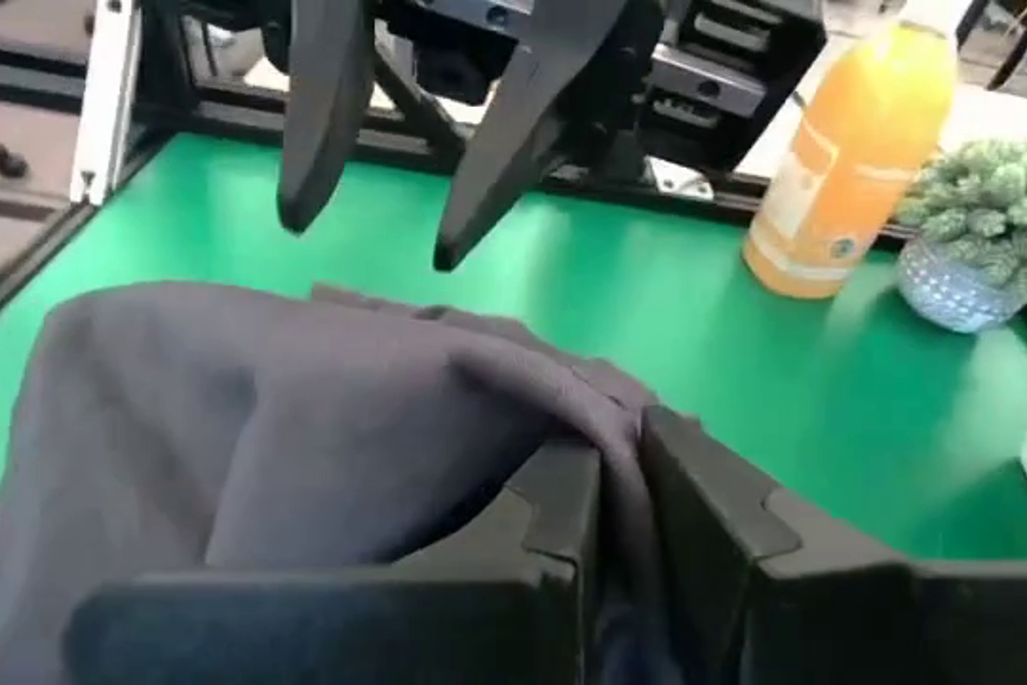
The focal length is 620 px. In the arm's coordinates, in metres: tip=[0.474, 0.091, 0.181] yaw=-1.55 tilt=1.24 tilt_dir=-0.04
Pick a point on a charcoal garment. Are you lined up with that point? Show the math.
Charcoal garment: pixel (613, 404)
Where the gripper would land if lowered straight down: (612, 448)
Error right in the image ≈ -0.003 m
Error up in the image ≈ -0.001 m
Image right, in the arm's axes = (cos(yaw), sin(yaw)) = (cos(-1.55), sin(-1.55)) = (0.021, -1.000)
Image up, in the arm's axes = (-sin(yaw), cos(yaw)) = (1.000, 0.021)
Move = error right * image right + error up * image up = -0.003 * (0.021, -1.000) + (-0.001) * (1.000, 0.021) = (-0.001, 0.003) m
New position = tip + move = (0.474, 0.091) + (-0.001, 0.003) = (0.473, 0.094) m
Distance to move = sqrt((-0.001)^2 + 0.003^2) = 0.003 m
Lined up (within 0.02 m)? 0.003 < 0.02, so yes
